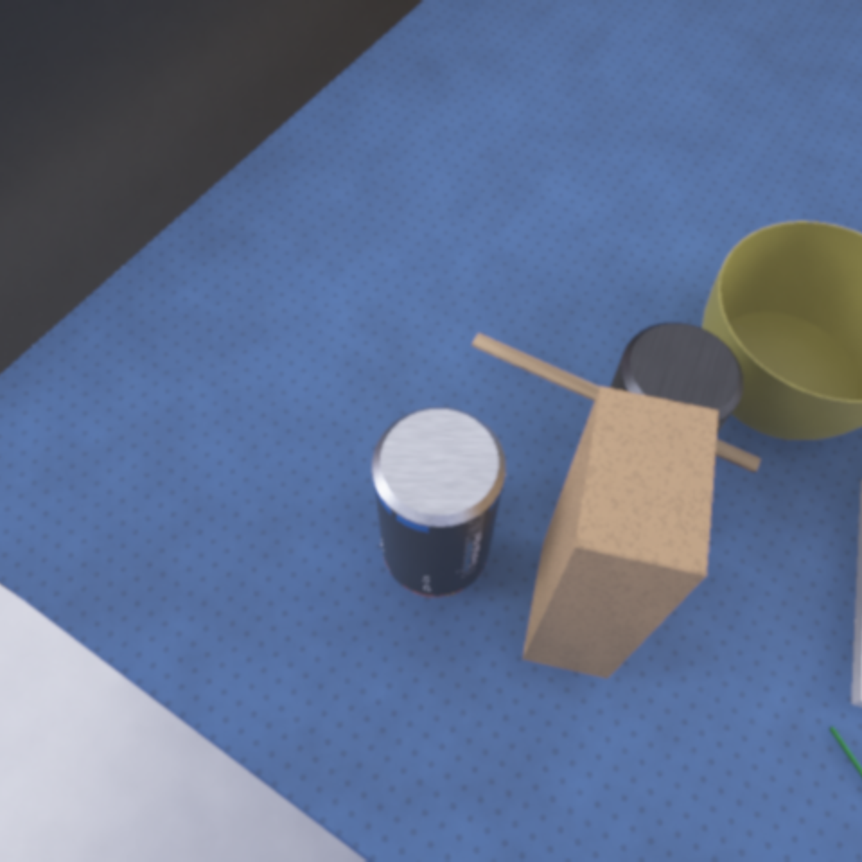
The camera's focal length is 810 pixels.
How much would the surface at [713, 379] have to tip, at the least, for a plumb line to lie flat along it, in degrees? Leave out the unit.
90
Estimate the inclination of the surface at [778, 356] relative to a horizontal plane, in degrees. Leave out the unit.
0
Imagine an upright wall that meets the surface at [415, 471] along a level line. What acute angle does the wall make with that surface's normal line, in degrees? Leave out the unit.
0
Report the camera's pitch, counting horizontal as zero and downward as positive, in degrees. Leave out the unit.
61
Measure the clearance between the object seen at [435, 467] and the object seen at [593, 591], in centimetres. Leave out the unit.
3.2
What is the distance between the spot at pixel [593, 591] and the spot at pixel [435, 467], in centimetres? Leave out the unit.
9.8
